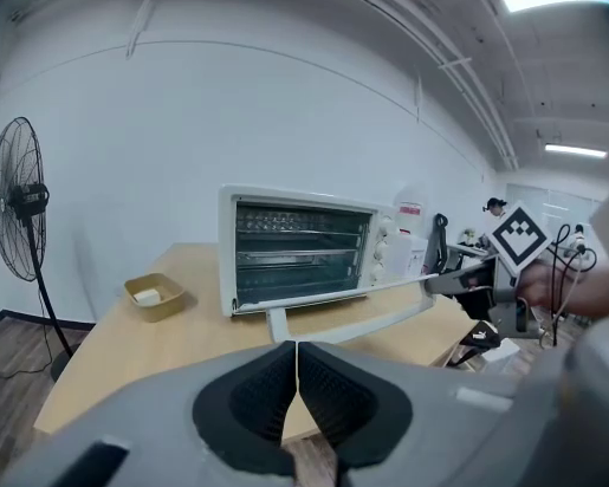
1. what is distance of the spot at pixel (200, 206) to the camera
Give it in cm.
I'd estimate 100.0 cm.
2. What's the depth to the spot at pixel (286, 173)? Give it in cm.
Roughly 118.7 cm.
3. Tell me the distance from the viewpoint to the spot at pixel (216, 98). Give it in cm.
Close to 90.0 cm.
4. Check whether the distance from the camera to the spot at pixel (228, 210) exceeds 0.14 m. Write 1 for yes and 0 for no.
1
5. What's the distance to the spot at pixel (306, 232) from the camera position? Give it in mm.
It's about 387 mm away.
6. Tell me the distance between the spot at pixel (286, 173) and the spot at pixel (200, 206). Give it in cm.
approx 60.7 cm
